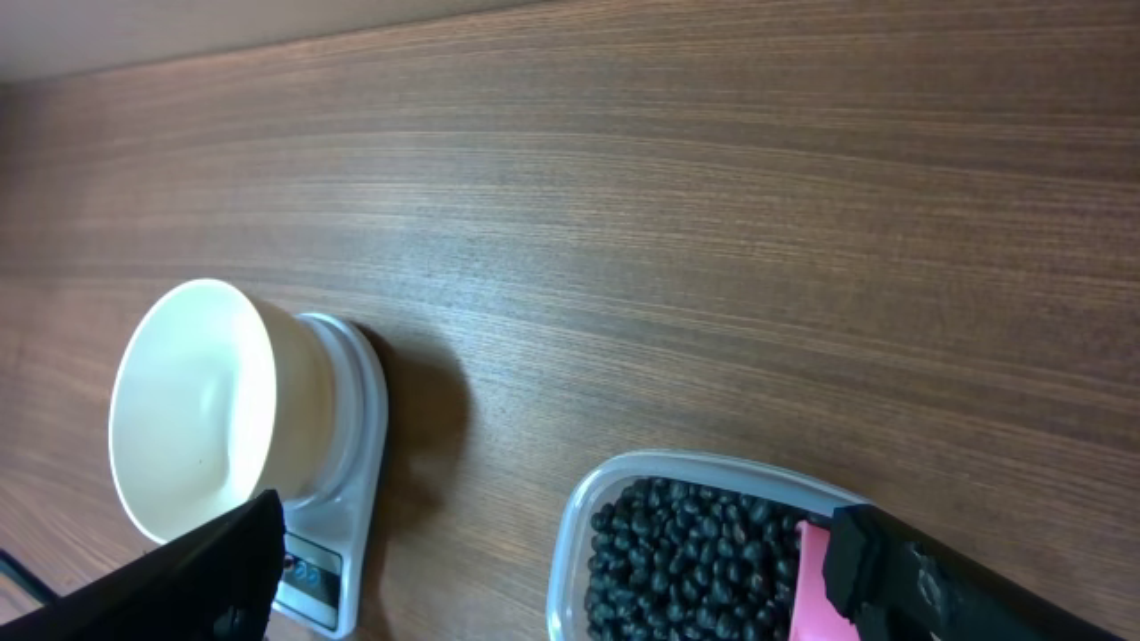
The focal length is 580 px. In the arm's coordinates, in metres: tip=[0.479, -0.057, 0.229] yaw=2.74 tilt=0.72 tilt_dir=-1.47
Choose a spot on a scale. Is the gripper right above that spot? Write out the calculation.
Scale: at (330, 515)
Going straight down, the gripper lands at: (721, 467)
Error right in the picture: about -0.274 m
Error up in the picture: about -0.045 m
Picture right, in the arm's axes = (cos(yaw), sin(yaw)) = (cos(2.74), sin(2.74)) = (-0.920, 0.391)
Picture up, in the arm's axes = (-sin(yaw), cos(yaw)) = (-0.391, -0.920)
Move = error right * picture right + error up * picture up = -0.274 * (-0.920, 0.391) + (-0.045) * (-0.391, -0.920) = (0.270, -0.066) m
Goal = tip + move = (0.479, -0.057) + (0.270, -0.066) = (0.749, -0.123) m
Length of the move = sqrt(0.270^2 + (-0.066)^2) = 0.278 m
Lined up (within 0.02 m)? 0.278 >= 0.02, so no
